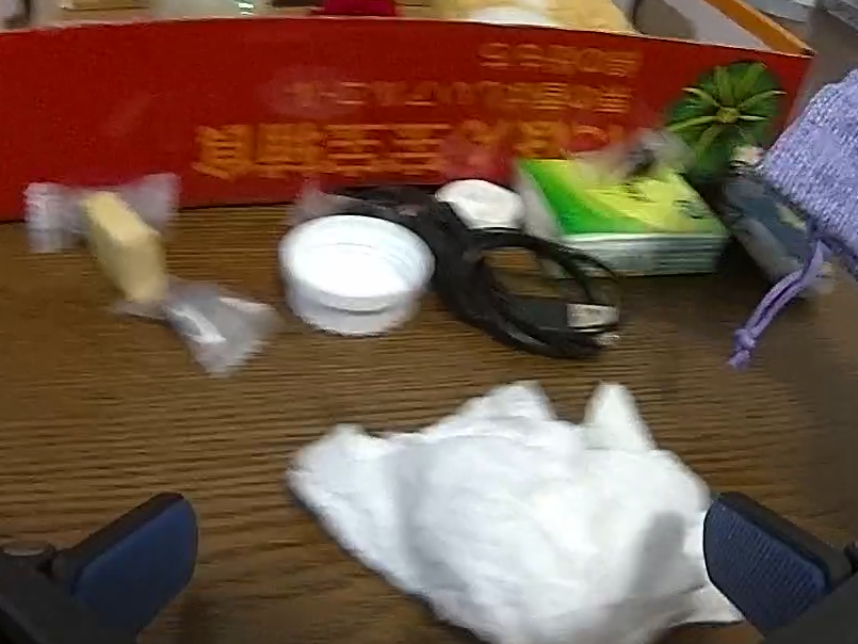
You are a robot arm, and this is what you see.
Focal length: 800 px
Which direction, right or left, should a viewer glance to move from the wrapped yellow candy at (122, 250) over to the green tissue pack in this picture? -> Right
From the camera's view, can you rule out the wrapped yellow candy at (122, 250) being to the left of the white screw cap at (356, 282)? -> No
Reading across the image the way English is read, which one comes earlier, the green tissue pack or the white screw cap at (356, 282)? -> The white screw cap
